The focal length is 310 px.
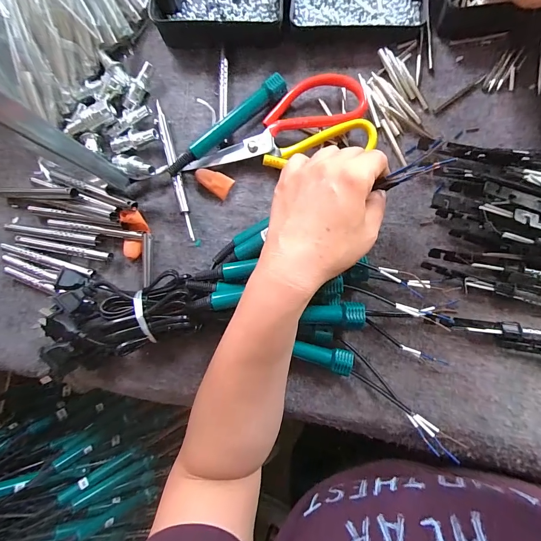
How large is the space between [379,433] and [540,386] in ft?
0.528

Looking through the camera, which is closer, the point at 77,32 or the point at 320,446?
the point at 77,32

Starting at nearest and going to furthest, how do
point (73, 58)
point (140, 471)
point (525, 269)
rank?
point (525, 269), point (73, 58), point (140, 471)

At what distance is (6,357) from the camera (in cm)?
35.1

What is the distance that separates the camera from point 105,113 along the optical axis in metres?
0.320

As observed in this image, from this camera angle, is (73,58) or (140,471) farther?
(140,471)

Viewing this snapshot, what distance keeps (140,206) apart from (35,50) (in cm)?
18.1

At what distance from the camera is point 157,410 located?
0.509m

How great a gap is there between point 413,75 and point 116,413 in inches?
23.59

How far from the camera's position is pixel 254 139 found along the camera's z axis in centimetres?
32.3

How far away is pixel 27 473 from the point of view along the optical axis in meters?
0.429

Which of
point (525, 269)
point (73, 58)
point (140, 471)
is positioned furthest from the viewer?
point (140, 471)

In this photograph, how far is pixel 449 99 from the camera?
321mm

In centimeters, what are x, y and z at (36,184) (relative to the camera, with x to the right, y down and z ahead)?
(-25.8, -9.5, 34.5)

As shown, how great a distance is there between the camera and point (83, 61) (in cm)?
33.0

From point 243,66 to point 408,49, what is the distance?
174mm

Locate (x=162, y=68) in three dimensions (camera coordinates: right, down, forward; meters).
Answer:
(-0.118, -0.221, 0.343)

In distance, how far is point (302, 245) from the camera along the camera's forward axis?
0.228 metres

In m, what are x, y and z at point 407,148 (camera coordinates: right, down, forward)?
(0.140, -0.125, 0.321)

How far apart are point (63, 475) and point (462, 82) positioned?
27.05 inches

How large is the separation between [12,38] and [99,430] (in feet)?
1.625

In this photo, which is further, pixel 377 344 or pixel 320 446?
pixel 320 446

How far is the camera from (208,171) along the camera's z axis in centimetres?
33.1
